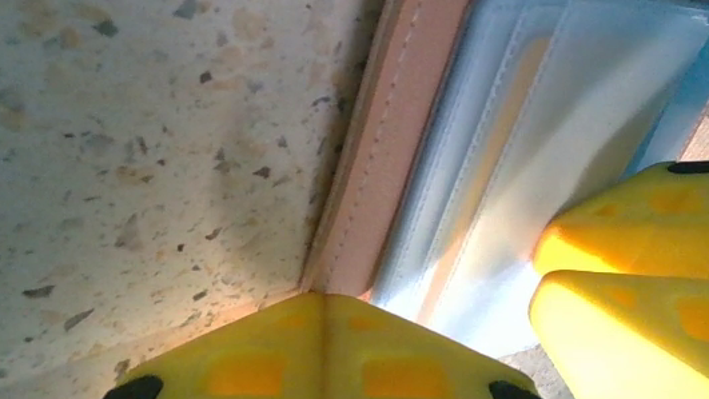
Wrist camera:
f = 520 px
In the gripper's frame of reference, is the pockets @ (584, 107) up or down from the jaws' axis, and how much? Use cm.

Up 3.1 centimeters

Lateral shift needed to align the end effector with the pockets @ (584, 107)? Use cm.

Right 5.1 centimeters

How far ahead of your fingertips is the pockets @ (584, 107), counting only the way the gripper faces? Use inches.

Approximately 1.1 inches

